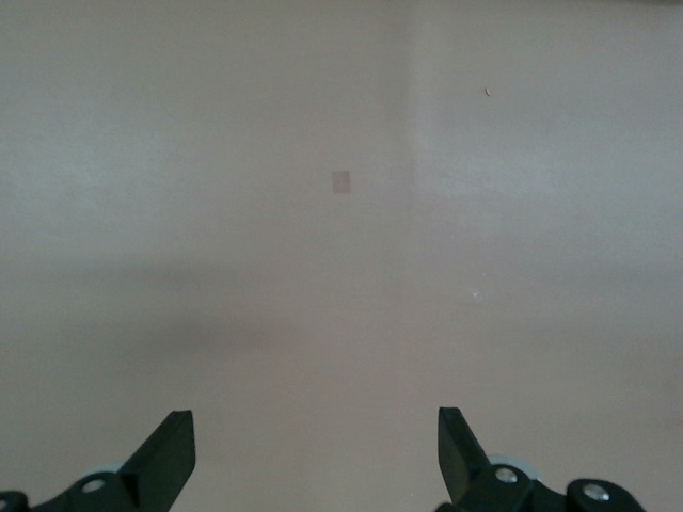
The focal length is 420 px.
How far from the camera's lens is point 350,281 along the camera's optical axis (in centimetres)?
57.8

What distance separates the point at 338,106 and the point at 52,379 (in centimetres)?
55.4

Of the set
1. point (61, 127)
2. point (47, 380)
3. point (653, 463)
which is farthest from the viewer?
point (653, 463)

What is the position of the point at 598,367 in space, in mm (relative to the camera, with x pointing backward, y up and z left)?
(-603, -157, -373)

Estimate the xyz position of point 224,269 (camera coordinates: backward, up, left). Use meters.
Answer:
(-0.572, -0.012, 0.166)

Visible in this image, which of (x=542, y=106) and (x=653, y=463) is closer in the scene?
(x=542, y=106)

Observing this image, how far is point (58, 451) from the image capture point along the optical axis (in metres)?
0.596

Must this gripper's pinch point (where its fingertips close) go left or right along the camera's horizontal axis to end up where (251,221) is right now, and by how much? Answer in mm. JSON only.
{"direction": "left", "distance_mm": 117}

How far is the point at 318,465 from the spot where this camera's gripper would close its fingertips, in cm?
51.0

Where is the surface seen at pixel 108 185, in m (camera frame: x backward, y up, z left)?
(-0.553, 0.102, 0.318)

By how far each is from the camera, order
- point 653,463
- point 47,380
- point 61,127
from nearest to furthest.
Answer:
1. point 61,127
2. point 47,380
3. point 653,463

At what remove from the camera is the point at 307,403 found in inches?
23.59

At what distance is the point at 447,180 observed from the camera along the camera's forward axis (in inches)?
22.23

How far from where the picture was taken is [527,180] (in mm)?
567

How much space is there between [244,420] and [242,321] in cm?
14.9

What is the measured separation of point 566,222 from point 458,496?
57.3cm

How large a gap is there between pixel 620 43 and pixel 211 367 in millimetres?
715

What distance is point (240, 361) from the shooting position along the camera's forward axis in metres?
0.589

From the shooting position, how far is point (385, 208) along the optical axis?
22.33 inches

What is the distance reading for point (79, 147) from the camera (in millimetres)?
545

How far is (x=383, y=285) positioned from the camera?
0.580 meters

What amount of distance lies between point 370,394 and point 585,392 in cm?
31.9

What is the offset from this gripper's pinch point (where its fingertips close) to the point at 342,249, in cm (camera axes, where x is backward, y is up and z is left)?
(-40.8, 7.8, -0.7)

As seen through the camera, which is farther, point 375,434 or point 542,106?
point 375,434

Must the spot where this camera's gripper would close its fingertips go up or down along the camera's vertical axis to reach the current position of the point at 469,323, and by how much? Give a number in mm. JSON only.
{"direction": "down", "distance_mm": 28}

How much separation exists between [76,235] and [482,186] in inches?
22.05
